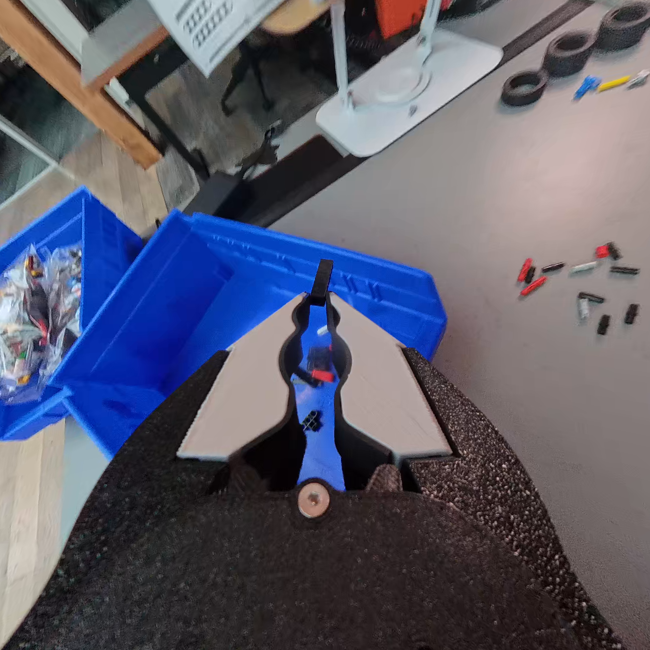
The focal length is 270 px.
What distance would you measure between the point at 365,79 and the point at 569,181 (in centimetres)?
34.5

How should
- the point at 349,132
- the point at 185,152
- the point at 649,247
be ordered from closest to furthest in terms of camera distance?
the point at 649,247 → the point at 349,132 → the point at 185,152

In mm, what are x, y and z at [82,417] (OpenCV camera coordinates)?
(-200, 76, 225)

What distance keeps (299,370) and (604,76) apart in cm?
45.4

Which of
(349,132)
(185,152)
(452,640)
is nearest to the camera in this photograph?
(452,640)

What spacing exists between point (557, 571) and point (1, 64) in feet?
20.513

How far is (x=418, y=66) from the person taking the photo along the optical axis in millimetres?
394

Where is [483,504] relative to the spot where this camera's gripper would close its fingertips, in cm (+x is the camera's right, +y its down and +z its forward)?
(3.2, 5.1, -9.8)

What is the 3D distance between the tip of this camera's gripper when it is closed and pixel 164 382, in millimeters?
290

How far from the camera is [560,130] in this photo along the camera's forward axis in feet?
0.948

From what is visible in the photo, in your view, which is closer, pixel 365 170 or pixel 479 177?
pixel 479 177

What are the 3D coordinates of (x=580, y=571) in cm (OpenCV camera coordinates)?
(16.0, 15.5, 17.1)

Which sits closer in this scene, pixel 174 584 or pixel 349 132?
pixel 174 584

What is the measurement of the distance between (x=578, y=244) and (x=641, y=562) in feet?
0.756

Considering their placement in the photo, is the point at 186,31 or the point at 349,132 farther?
the point at 349,132

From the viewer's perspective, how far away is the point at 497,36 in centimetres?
37.4

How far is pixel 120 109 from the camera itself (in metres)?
1.814

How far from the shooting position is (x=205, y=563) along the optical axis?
4.4 cm

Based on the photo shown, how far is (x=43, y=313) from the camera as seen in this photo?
35.5 cm

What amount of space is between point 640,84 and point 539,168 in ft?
0.425

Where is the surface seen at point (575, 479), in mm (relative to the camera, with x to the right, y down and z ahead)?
(172, 106, 187)

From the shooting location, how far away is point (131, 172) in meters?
2.157

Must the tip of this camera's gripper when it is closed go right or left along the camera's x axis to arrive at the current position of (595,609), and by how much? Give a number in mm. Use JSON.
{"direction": "right", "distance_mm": 162}

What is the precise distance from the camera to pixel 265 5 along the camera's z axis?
0.811 feet

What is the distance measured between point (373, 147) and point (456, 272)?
0.732 feet

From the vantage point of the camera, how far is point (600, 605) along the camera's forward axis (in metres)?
0.164

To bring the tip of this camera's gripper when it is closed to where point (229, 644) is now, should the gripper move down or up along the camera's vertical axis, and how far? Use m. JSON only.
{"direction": "down", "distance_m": 0.057}
